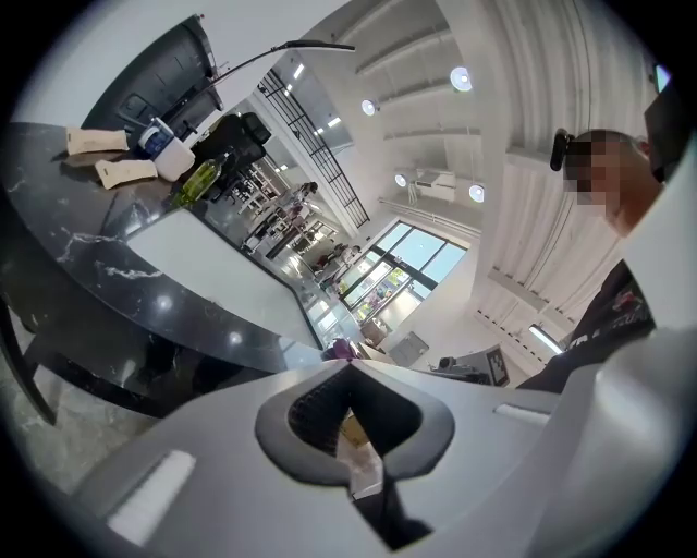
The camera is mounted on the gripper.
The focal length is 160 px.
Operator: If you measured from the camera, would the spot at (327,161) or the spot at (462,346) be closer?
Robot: the spot at (462,346)
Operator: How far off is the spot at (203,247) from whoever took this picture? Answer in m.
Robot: 0.27 m
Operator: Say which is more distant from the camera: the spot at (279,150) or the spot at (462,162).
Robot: the spot at (279,150)
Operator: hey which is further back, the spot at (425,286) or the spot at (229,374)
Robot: the spot at (425,286)
